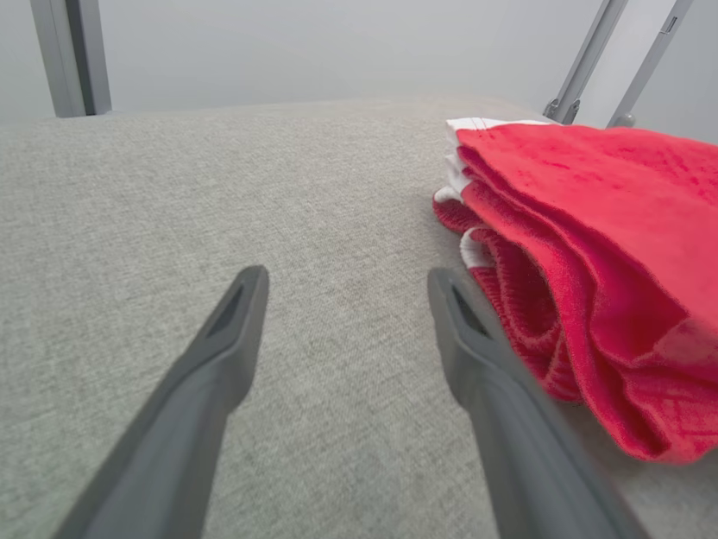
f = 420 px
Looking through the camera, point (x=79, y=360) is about 4.9 in away.
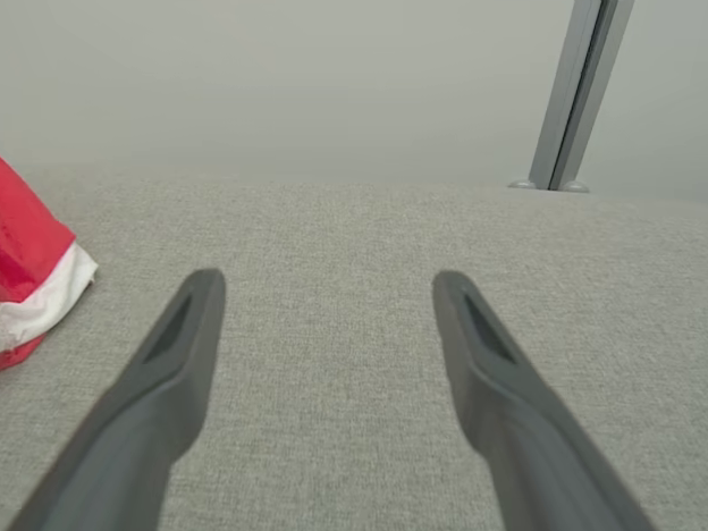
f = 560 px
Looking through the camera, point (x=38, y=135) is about 28.7 in away.
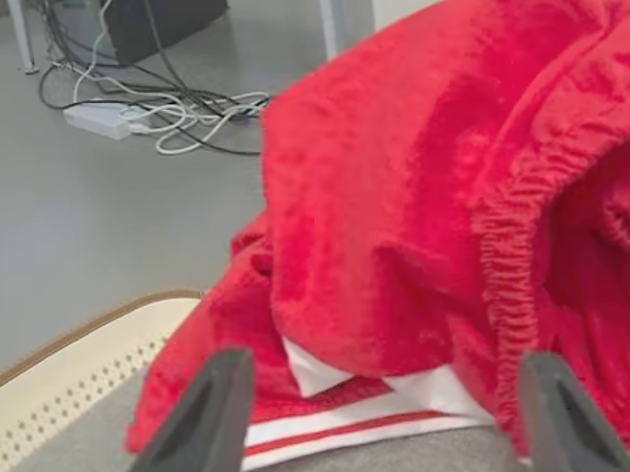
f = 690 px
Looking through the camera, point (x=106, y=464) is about 9.5 in away.
